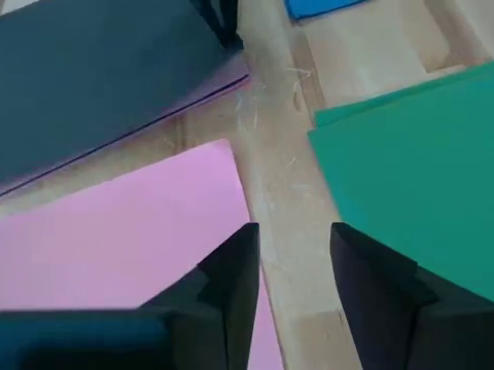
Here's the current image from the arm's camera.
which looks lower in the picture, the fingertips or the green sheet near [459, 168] the fingertips
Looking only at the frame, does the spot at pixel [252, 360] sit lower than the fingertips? yes
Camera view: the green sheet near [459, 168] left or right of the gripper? right
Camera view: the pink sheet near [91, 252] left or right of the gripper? left
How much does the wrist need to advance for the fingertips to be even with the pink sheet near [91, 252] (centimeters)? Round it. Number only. 11
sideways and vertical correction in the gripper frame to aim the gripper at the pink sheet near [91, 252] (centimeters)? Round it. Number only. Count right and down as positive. -13, 7
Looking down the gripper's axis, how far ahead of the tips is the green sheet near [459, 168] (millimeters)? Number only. 97
